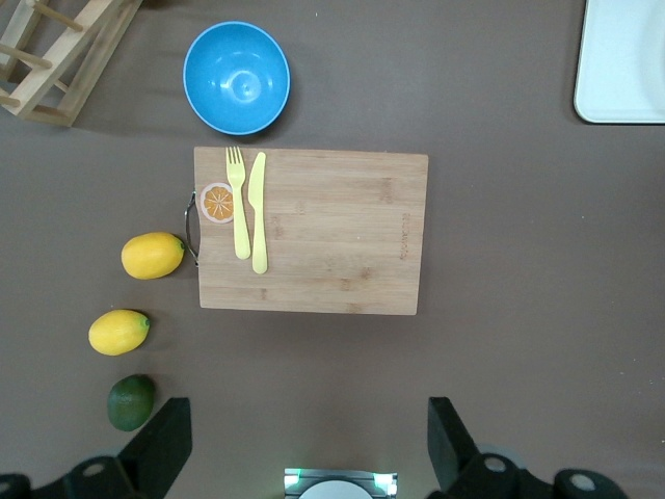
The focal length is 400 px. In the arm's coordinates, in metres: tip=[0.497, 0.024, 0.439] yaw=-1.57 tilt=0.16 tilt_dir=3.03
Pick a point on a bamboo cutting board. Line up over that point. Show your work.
Bamboo cutting board: at (345, 212)
Spot straight below the gripper: (333, 224)
Error right in the picture ≈ 0.018 m
Error up in the picture ≈ 0.016 m
Picture right, in the arm's axes = (cos(yaw), sin(yaw)) = (cos(-1.57), sin(-1.57)) = (0.001, -1.000)
Picture up, in the arm's axes = (-sin(yaw), cos(yaw)) = (1.000, 0.001)
Move = error right · picture right + error up · picture up = 0.018 · (0.001, -1.000) + 0.016 · (1.000, 0.001) = (0.016, -0.018) m
New position = tip + move = (0.497, 0.024) + (0.016, -0.018) = (0.513, 0.006) m
Length of the move = √(0.016² + (-0.018)²) = 0.024 m
Lined up already (within 0.02 m)? 0.024 ≥ 0.02, so no
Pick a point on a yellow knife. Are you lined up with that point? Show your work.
Yellow knife: at (260, 255)
Spot straight below the gripper: (333, 224)
Error right in the picture ≈ -0.108 m
Error up in the picture ≈ -0.043 m
Picture right, in the arm's axes = (cos(yaw), sin(yaw)) = (cos(-1.57), sin(-1.57)) = (0.001, -1.000)
Picture up, in the arm's axes = (-sin(yaw), cos(yaw)) = (1.000, 0.001)
Move = error right · picture right + error up · picture up = -0.108 · (0.001, -1.000) + (-0.043) · (1.000, 0.001) = (-0.043, 0.108) m
New position = tip + move = (0.497, 0.024) + (-0.043, 0.108) = (0.454, 0.132) m
Length of the move = √((-0.043)² + 0.108²) = 0.116 m
Lined up (within 0.02 m)? 0.116 ≥ 0.02, so no
